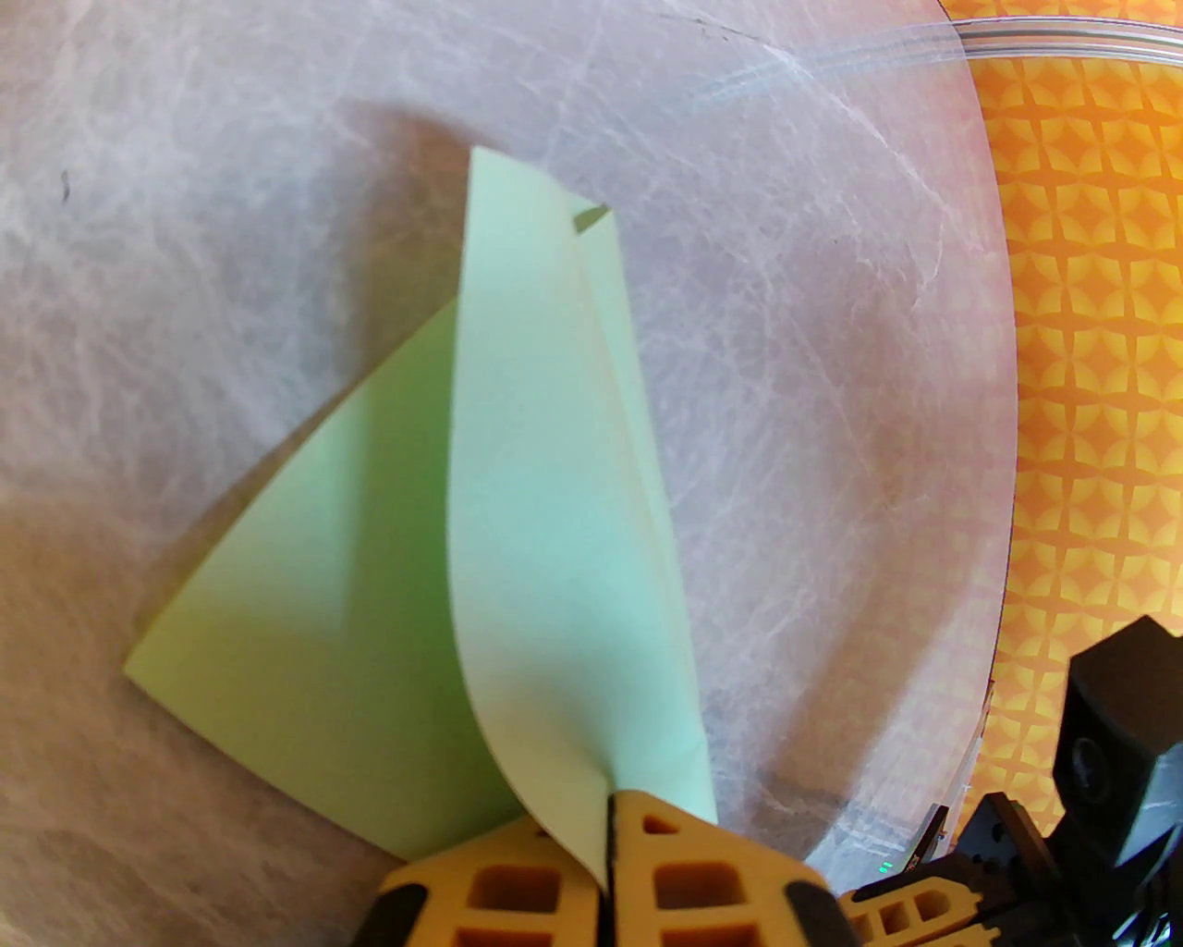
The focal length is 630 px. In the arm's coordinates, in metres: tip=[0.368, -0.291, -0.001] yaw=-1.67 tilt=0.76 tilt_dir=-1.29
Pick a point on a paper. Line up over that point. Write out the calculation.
Paper: pixel (554, 510)
Where the gripper would land: (537, 771)
Error right in the picture: about 0.010 m
Error up in the picture: about 0.041 m
Picture right, in the arm's axes = (cos(yaw), sin(yaw)) = (cos(-1.67), sin(-1.67)) = (-0.099, -0.995)
Picture up, in the arm's axes = (-sin(yaw), cos(yaw)) = (0.995, -0.099)
Move = error right * picture right + error up * picture up = 0.010 * (-0.099, -0.995) + 0.041 * (0.995, -0.099) = (0.040, -0.014) m
Target = tip + move = (0.368, -0.291) + (0.040, -0.014) = (0.408, -0.305) m
Distance to move = sqrt(0.040^2 + (-0.014)^2) = 0.042 m
Lined up to begin with (within 0.02 m)? 0.042 >= 0.02, so no
